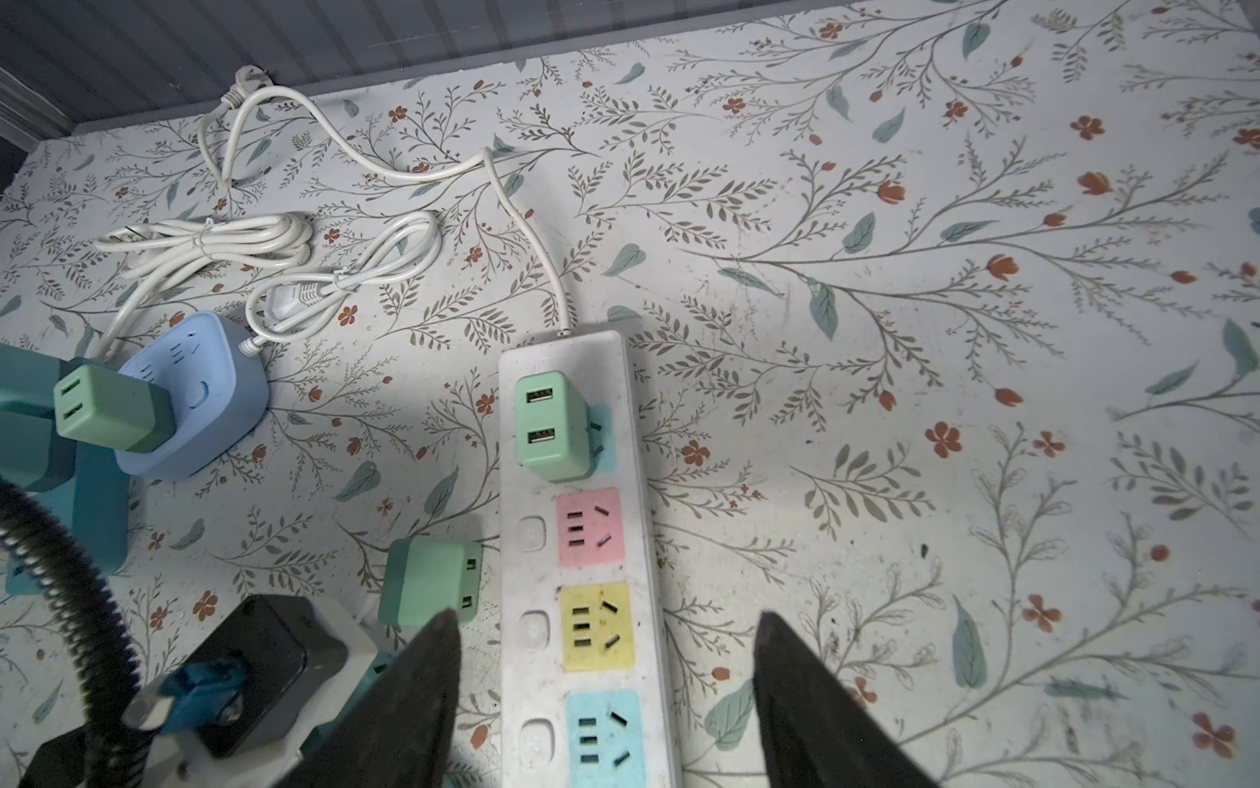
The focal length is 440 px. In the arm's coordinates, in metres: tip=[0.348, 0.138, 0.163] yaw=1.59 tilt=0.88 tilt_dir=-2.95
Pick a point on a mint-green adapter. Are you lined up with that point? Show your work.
Mint-green adapter: pixel (545, 429)
Going straight down, the gripper lands at: (655, 607)
Gap right in the image ≈ -0.041 m
Gap up in the image ≈ 0.070 m
Image right, in the arm's axes = (cos(yaw), sin(yaw)) = (cos(1.59), sin(1.59)) = (-0.019, 1.000)
Image up, in the arm's axes = (-sin(yaw), cos(yaw)) = (-1.000, -0.019)
Move = gap right * image right + gap up * image up = -0.041 * (-0.019, 1.000) + 0.070 * (-1.000, -0.019) = (-0.069, -0.042) m
New position = tip + move = (0.348, 0.138) + (-0.069, -0.042) = (0.279, 0.096) m
Distance to move = sqrt((-0.069)^2 + (-0.042)^2) = 0.081 m
Lined up (within 0.02 m)? 0.081 >= 0.02, so no
